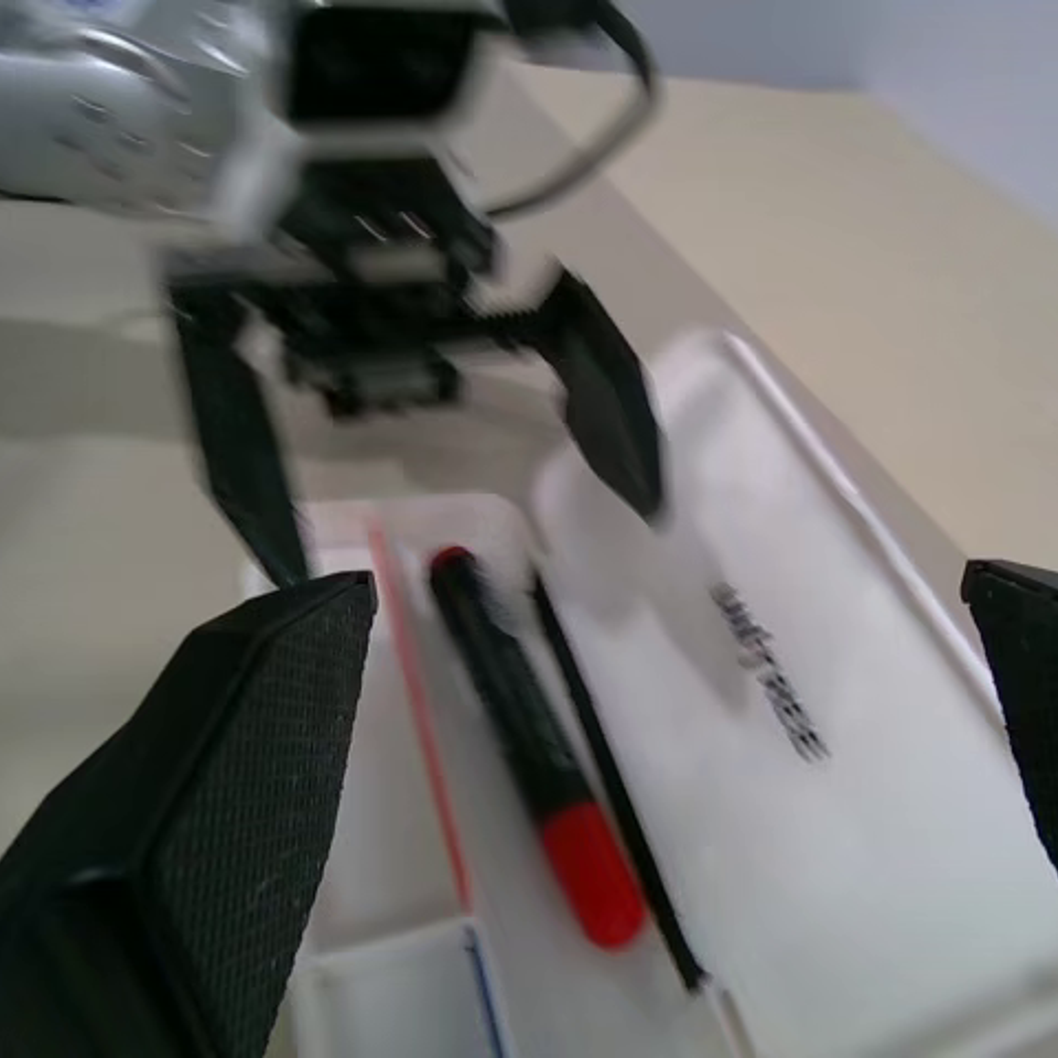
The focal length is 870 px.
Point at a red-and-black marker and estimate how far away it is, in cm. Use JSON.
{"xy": [587, 860], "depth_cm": 21.5}
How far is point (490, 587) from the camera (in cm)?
26.6
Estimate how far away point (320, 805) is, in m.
0.083
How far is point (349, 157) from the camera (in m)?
0.196
